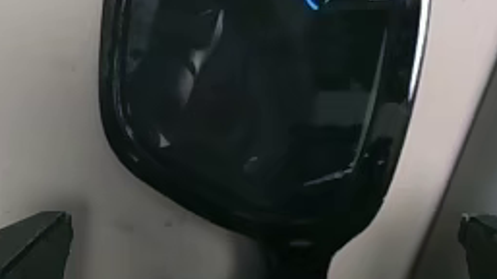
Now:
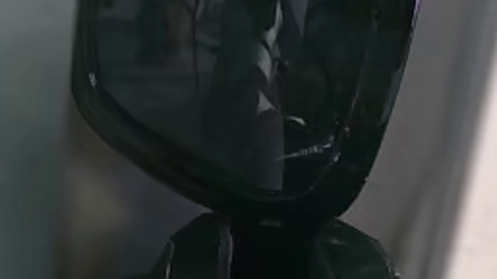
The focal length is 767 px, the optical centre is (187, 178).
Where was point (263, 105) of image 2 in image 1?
moved
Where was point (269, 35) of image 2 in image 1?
moved
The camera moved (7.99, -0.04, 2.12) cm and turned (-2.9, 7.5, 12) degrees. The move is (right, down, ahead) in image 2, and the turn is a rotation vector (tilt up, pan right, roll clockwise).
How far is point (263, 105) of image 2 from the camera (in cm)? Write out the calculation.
In image 1: it moved, so can't triangulate
Estimated depth ~ 11.7 cm
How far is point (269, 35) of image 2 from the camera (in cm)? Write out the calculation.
In image 1: it moved, so can't triangulate
Estimated depth ~ 11.4 cm
